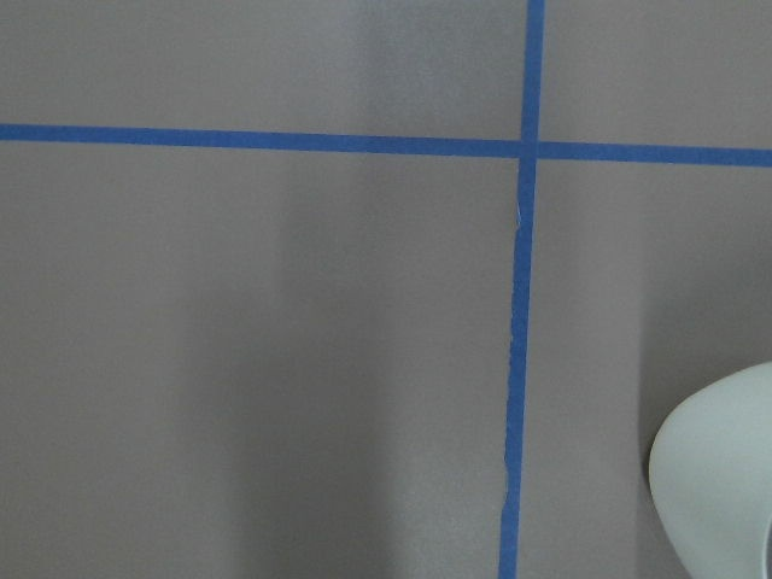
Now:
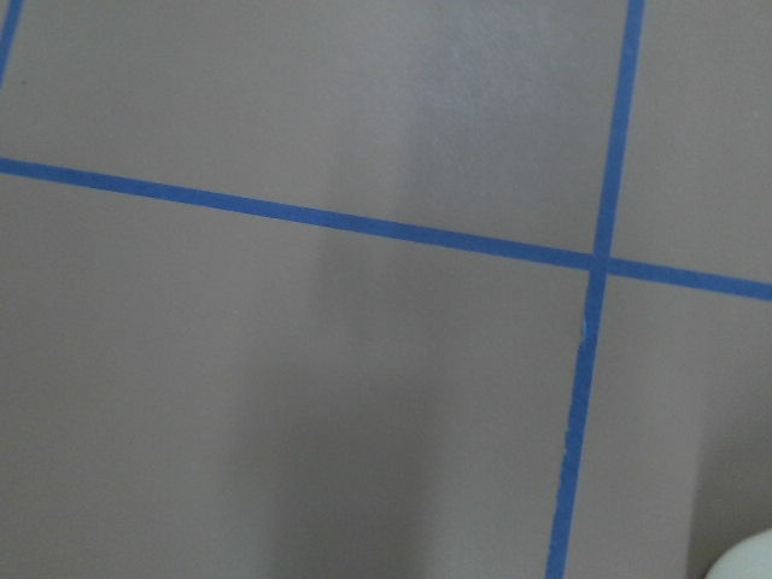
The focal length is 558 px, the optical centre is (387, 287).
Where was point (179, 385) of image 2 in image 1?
[125, 325]
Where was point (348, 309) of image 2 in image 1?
[283, 227]
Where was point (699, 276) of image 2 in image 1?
[627, 150]
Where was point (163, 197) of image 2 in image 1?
[80, 137]
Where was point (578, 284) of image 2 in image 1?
[509, 172]
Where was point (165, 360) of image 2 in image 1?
[108, 301]
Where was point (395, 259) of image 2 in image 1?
[324, 171]
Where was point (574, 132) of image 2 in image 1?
[490, 16]
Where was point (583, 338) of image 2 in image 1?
[519, 225]
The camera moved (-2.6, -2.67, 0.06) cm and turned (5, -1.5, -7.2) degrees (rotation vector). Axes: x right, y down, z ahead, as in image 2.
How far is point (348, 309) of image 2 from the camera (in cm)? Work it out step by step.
In image 1: (283, 227)
Lens distortion: small
With the camera's turn undone = (283, 227) rotated by (-5, 1.5, 7.2) degrees = (304, 264)
Parallax in y = 264 - 309 = -45 px
Pixels from centre = 264 - 287 = -23 px
Depth = (focal length * move down - pixels from centre * move ahead) / parallax = (558 * (-2.67) - (-23) * 0.06) / (-45) = (-1489.86 - (-1.38)) / (-45) = -1488.48 / (-45) = 33.1 cm
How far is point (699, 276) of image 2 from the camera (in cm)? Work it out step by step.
In image 1: (627, 150)
Lens distortion: small
With the camera's turn undone = (627, 150) rotated by (-5, 1.5, 7.2) degrees = (653, 231)
Parallax in x = 653 - 699 = -46 px
Pixels from centre = 653 - 387 = 266 px
Depth = (focal length * move right - pixels from centre * move ahead) / parallax = (558 * (-2.6) - 266 * 0.06) / (-46) = (-1450.8 - 15.96) / (-46) = -1466.76 / (-46) = 31.9 cm
